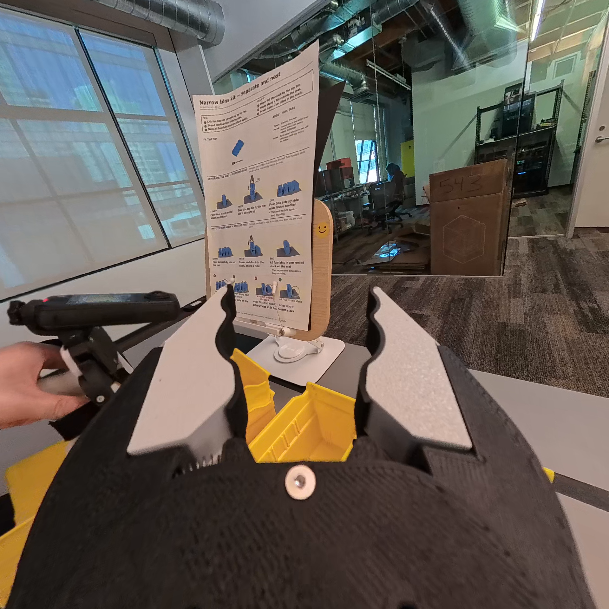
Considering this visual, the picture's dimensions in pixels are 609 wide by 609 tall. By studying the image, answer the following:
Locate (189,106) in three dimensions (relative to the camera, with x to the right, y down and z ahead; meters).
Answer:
(-1.382, -2.391, 3.079)

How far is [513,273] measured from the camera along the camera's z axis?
2.299 metres

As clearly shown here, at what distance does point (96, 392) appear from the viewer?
0.230 metres

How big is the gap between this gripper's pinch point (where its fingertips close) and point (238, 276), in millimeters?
401

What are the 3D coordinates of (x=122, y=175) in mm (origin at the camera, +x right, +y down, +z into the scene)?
(-1912, -1352, 2685)

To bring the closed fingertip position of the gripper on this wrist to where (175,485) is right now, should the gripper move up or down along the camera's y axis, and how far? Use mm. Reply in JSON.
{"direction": "down", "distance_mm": 48}

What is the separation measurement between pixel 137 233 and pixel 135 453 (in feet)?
11.205

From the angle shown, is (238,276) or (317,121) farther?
(238,276)

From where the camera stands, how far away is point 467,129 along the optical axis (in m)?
4.908

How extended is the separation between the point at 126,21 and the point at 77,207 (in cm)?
192.3

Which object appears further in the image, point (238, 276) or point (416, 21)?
point (416, 21)

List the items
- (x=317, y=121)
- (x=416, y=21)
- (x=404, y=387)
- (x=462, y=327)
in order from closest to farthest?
1. (x=404, y=387)
2. (x=317, y=121)
3. (x=462, y=327)
4. (x=416, y=21)

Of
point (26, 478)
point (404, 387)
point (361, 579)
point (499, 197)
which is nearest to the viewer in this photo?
point (361, 579)

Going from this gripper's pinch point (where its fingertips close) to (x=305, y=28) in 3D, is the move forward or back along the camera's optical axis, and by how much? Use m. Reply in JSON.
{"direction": "forward", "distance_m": 2.722}

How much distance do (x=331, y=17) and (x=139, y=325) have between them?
3.937m

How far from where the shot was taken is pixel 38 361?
23.5cm

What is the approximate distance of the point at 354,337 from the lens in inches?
75.14

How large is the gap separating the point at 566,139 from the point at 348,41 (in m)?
3.744

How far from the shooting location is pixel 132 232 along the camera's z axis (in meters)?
2.790

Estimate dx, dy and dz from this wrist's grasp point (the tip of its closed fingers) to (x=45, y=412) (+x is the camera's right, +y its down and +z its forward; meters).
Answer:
(-0.222, 0.107, 0.067)

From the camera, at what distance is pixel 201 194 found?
3.393 metres

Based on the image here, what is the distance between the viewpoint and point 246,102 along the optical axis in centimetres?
46.8

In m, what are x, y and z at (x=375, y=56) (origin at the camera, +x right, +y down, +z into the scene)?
(1.307, -4.598, 4.733)

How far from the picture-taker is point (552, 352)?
1.390m

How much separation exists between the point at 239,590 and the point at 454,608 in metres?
0.031

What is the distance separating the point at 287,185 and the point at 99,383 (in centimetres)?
36.8

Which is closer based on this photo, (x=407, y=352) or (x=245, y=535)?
(x=245, y=535)
